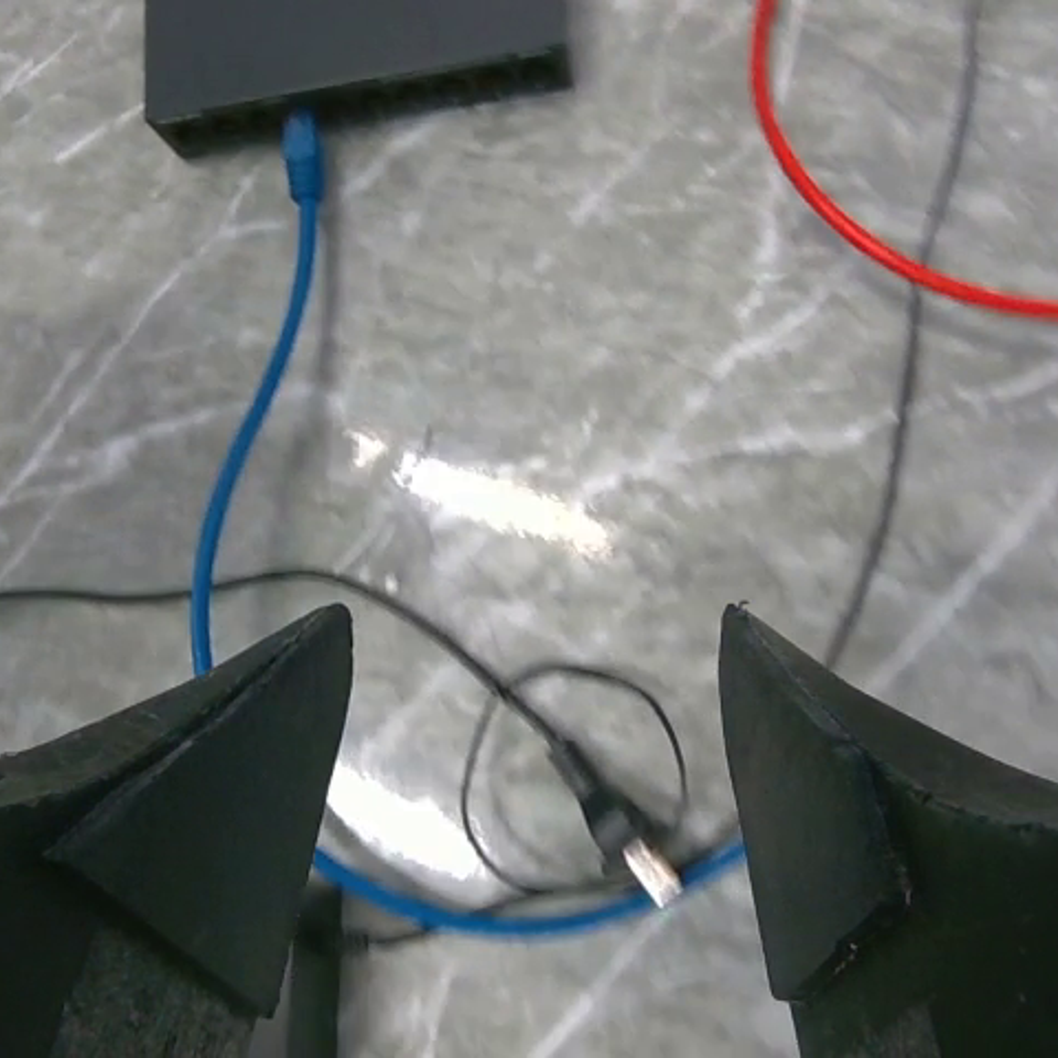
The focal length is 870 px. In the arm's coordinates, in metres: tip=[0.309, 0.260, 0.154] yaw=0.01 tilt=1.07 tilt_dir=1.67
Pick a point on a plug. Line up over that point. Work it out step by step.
Plug: pixel (624, 832)
Going straight down, the gripper lands at: (618, 658)
Offset right in the picture ≈ 0.003 m
Offset up in the picture ≈ -0.052 m
Picture right, in the arm's axes = (cos(yaw), sin(yaw)) = (cos(0.01), sin(0.01)) = (1.000, 0.010)
Picture up, in the arm's axes = (-sin(yaw), cos(yaw)) = (-0.010, 1.000)
Move = offset right × picture right + offset up × picture up = 0.003 × (1.000, 0.010) + (-0.052) × (-0.010, 1.000) = (0.004, -0.052) m
New position = tip + move = (0.309, 0.260) + (0.004, -0.052) = (0.313, 0.208) m
Length of the move = √(0.004² + (-0.052)²) = 0.052 m
Lined up before the move (within 0.02 m)? 0.052 ≥ 0.02, so no
